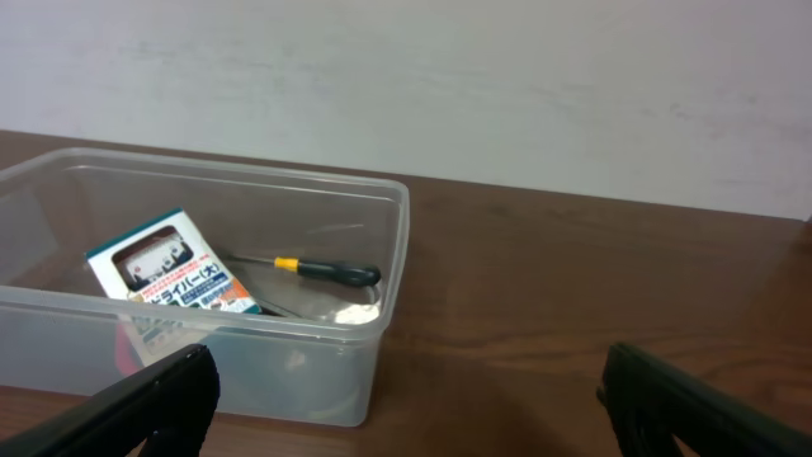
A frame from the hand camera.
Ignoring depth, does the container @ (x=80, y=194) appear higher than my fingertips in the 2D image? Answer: Yes.
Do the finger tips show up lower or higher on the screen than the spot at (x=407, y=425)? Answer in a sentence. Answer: The finger tips are higher in the camera image.
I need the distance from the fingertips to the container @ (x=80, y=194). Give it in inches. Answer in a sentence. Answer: Distance is 15.5 inches.
